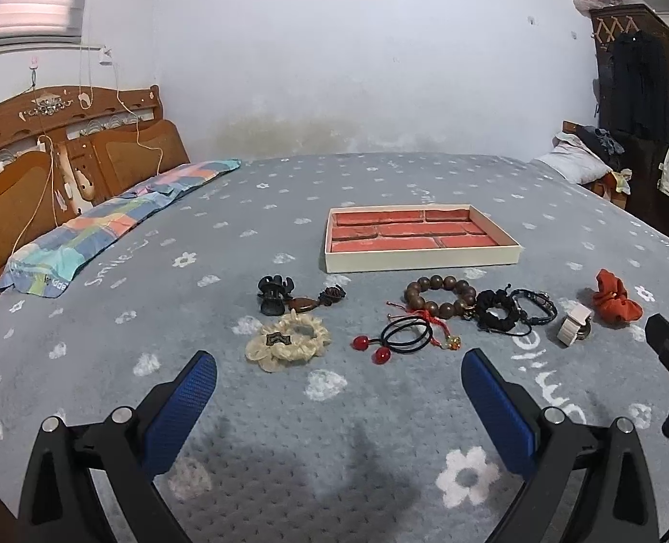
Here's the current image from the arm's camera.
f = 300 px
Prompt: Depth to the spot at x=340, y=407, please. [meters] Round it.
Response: 0.24 meters.

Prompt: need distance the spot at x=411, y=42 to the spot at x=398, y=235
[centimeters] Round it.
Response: 146 centimeters.

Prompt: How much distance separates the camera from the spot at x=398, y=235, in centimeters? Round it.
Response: 58 centimeters.

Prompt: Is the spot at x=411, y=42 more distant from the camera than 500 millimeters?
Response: Yep.

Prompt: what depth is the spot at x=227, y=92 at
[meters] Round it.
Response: 1.46 meters.

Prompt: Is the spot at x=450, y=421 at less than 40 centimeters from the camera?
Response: Yep.

